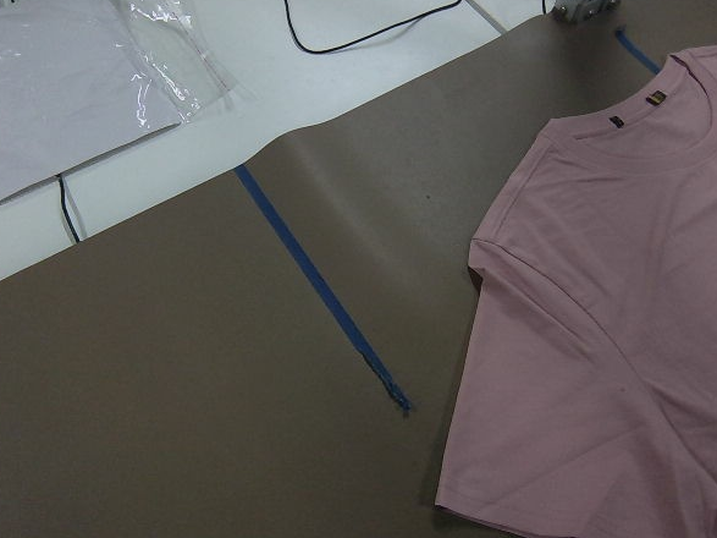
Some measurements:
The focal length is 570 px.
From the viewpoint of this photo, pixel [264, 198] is 47.9 cm away.
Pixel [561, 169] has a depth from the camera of 49.9 cm.
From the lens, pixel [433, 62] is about 70.6 cm away.
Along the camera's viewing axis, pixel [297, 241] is 46.1 cm out.
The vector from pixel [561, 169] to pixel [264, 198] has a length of 25.9 cm.
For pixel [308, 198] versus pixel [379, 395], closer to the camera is pixel [379, 395].
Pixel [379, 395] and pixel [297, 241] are 14.1 cm apart.
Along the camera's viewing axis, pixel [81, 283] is 44.0 cm out.
